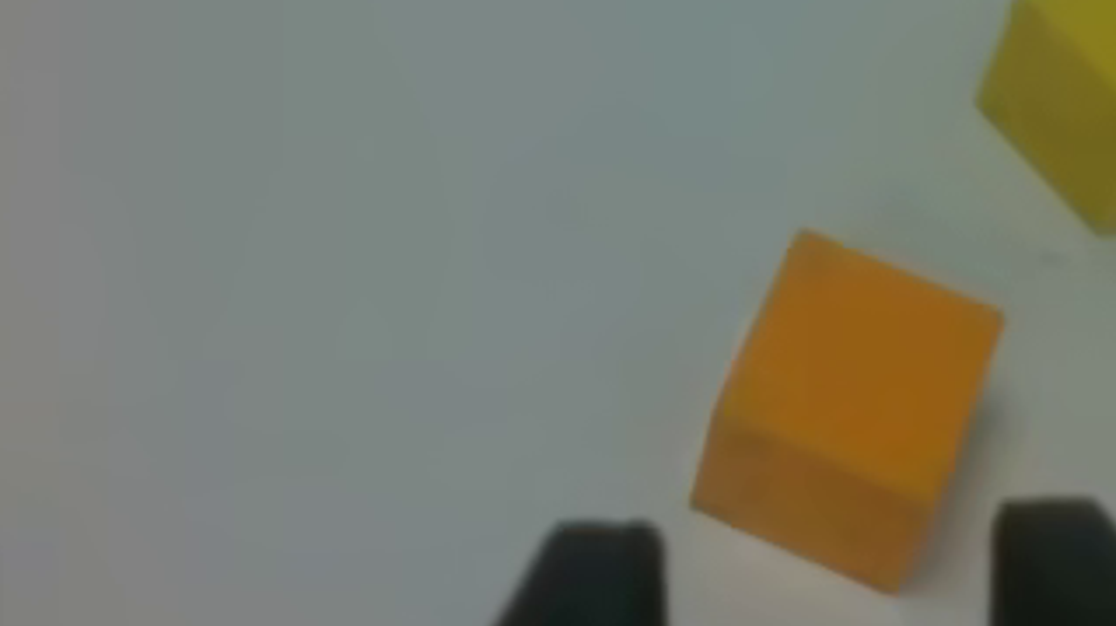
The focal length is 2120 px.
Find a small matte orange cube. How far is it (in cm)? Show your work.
Location: (844, 407)
Endpoints: (789, 549), (905, 272)
Span in the image = √((905 - 789)² + (549 - 272)²) = 300 px
Real span ≈ 5.4 cm
Depth = focal length × real span / span in the image = 2120 × 5.4 / 300 = 38.2 cm
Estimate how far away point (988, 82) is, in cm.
44.2
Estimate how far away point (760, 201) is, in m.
0.43
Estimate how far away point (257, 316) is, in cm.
39.7
